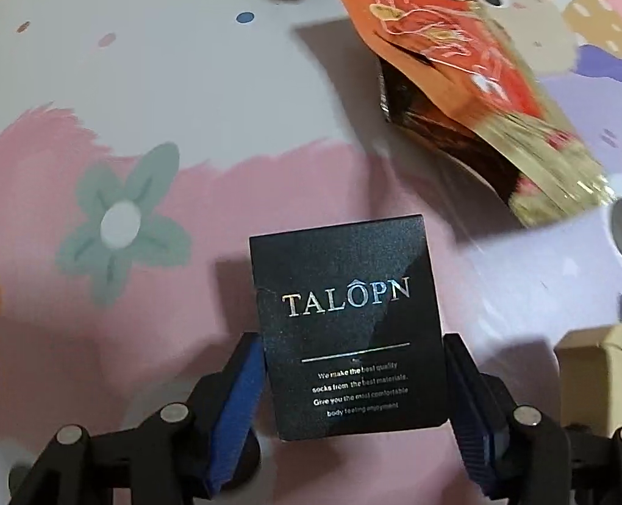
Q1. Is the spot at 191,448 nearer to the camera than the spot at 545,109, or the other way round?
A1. The spot at 191,448

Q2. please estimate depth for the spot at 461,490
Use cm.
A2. 13.0 cm

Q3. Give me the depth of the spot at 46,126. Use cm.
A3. 16.8 cm

